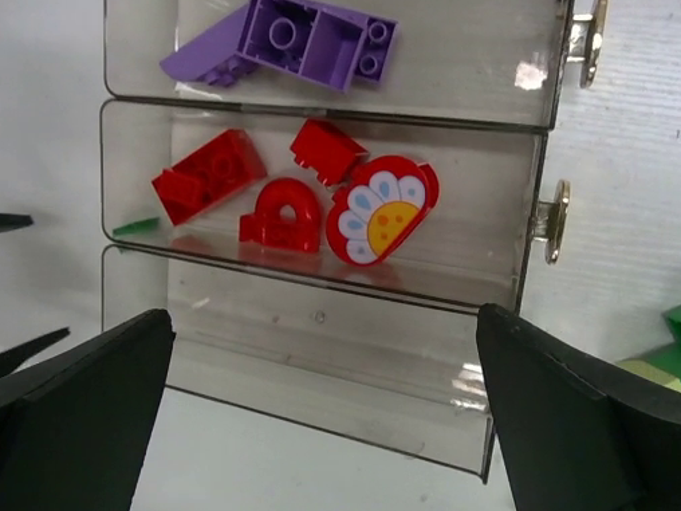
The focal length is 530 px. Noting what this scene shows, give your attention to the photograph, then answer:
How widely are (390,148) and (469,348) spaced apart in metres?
0.122

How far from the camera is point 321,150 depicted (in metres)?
0.277

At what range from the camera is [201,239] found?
33.2 cm

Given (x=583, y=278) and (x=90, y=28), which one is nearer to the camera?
(x=583, y=278)

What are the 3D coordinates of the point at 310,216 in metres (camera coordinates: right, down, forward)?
(-0.017, -0.022, 0.301)

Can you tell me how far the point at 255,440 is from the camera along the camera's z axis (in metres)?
0.361

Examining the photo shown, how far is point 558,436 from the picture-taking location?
94mm

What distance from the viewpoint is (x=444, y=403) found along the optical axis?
313mm

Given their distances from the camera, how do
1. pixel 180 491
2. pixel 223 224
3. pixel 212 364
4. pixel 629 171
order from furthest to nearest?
pixel 180 491, pixel 212 364, pixel 223 224, pixel 629 171

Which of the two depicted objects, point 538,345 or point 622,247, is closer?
point 538,345

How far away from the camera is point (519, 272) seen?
0.240 meters

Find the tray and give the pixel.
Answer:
[561, 44]

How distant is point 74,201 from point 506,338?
13.55 inches

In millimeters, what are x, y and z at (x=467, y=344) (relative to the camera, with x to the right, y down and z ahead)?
(72, 51, 303)

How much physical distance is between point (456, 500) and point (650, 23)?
0.280 metres

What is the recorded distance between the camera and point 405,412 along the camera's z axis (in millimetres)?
321

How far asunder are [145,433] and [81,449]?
0.109 ft

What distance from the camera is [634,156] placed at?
0.850 feet
